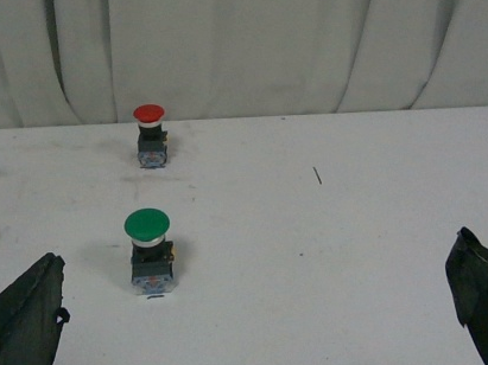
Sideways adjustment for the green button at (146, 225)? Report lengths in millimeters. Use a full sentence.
With respect to the gripper tips, the lateral displacement of the green button at (146, 225) is 53 mm to the left.
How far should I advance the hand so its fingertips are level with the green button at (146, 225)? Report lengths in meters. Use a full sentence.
In the gripper's forward direction, the gap from the tips to the green button at (146, 225) measures 0.239 m.
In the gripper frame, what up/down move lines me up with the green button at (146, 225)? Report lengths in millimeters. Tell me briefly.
It's 187 mm down in the gripper's frame.
